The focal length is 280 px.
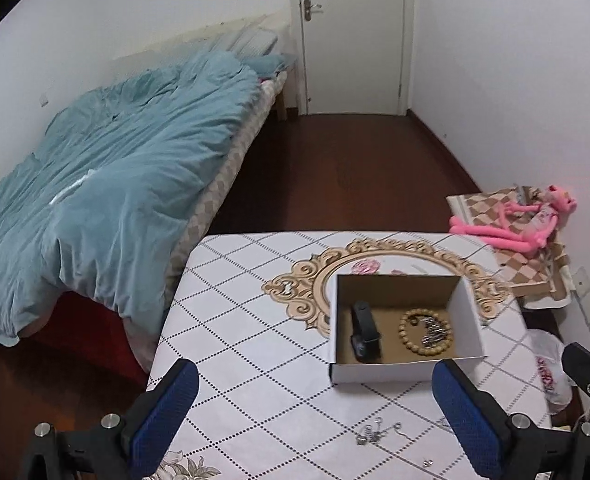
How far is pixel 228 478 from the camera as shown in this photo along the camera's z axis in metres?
0.229

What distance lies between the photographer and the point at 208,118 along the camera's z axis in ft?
2.397

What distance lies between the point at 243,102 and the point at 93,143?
0.652m

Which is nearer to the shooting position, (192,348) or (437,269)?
(192,348)

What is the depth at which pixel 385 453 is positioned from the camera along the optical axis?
238 mm

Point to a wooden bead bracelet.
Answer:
(425, 334)

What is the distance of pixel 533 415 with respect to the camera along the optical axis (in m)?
0.221

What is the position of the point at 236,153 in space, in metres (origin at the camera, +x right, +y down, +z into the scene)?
(-0.182, -0.271, 0.838)

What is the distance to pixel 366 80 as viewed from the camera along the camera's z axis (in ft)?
6.659

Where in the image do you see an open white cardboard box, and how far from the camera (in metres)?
[386, 373], 0.274 metres

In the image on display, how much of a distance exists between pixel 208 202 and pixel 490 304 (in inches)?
24.07

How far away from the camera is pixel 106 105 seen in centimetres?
139.5

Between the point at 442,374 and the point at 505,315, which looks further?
the point at 505,315

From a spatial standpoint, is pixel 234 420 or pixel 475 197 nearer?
pixel 234 420

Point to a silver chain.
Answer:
(376, 431)

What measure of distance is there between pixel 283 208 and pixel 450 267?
0.958m

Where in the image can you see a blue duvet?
[104, 195]

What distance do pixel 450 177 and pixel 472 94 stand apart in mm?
525

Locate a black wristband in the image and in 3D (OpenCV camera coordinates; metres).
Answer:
(365,334), at (0.081, 0.107, 0.306)

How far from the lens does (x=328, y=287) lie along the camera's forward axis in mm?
420

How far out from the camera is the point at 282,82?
5.478 ft

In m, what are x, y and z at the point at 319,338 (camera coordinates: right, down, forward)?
(0.032, 0.130, 0.358)
